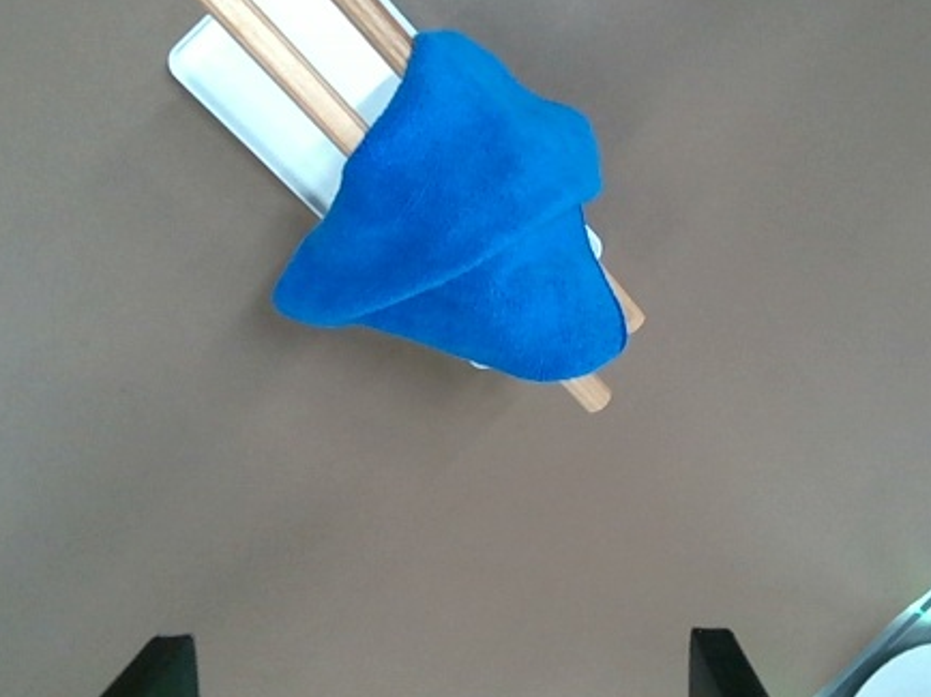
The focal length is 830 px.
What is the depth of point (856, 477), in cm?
60.5
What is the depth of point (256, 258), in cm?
44.8
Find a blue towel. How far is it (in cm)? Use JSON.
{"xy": [447, 247], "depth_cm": 32.6}
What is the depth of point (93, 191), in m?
0.418
